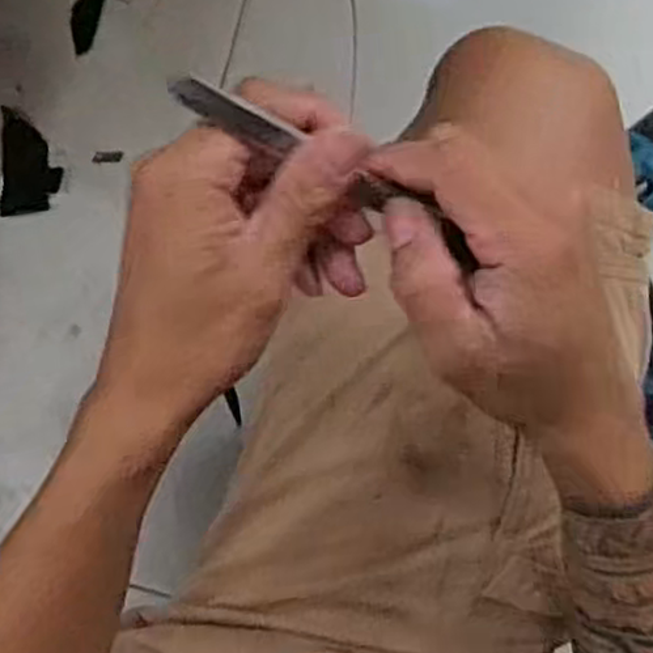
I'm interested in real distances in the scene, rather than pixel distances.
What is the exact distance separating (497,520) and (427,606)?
54mm

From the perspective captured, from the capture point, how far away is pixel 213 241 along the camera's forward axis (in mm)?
279

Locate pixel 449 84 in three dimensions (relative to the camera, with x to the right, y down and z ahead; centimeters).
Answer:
(6.5, -12.8, 47.7)

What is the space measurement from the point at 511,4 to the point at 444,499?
472 millimetres

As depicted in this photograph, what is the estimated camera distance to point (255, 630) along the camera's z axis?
0.444 metres

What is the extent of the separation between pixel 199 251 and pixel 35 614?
0.138 m

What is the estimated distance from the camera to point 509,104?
0.447 m

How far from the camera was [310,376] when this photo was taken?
478mm

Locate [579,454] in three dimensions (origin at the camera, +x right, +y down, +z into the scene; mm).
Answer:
(88, 44, 322)

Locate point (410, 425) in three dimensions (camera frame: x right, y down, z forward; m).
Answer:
(0.041, 0.048, 0.445)

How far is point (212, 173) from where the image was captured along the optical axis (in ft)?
0.908

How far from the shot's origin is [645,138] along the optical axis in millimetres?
680

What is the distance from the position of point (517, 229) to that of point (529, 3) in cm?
53.0

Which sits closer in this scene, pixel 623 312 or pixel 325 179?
pixel 325 179

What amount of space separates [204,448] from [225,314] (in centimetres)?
48.5

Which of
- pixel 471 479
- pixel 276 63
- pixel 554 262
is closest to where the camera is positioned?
pixel 554 262

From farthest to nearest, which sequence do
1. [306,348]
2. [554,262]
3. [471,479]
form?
[306,348] → [471,479] → [554,262]

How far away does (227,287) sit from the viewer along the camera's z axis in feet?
0.919

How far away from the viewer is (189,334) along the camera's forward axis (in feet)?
0.918

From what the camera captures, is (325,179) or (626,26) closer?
(325,179)

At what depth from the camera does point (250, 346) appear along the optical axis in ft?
0.949

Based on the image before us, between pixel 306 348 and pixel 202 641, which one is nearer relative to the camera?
pixel 202 641

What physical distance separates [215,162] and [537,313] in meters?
0.109
